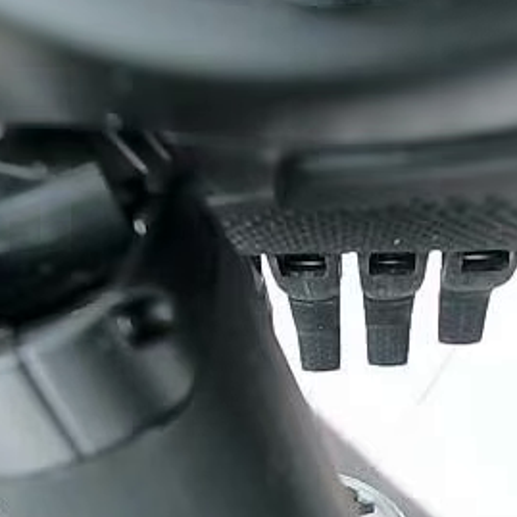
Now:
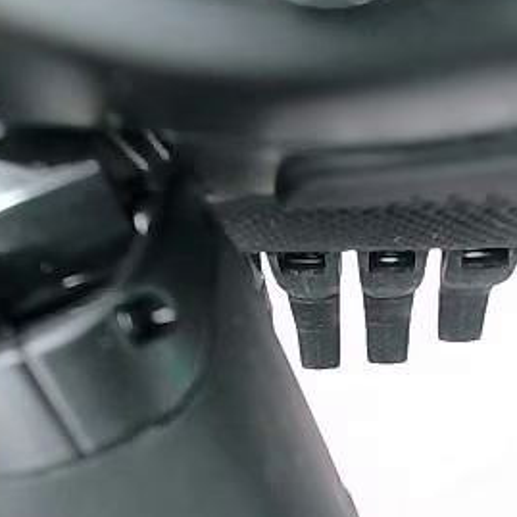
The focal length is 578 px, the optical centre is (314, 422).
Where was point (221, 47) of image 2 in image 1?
on the gripper
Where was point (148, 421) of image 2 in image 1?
on the gripper
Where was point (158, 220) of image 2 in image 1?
on the gripper
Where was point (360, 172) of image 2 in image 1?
on the gripper
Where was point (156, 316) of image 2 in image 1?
on the gripper
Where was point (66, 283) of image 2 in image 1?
on the gripper
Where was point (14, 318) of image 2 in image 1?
on the gripper
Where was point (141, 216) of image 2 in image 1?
on the gripper
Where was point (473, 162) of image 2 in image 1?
on the gripper
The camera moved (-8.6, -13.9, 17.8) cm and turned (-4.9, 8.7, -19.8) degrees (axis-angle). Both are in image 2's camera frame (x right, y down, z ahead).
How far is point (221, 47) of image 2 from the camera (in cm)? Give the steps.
In image 1: it moves with the camera, so can't triangulate
Depth by eye ≈ 4.3 cm
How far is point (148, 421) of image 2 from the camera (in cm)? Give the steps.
In image 1: it moves with the camera, so can't triangulate
Depth by eye ≈ 5.3 cm
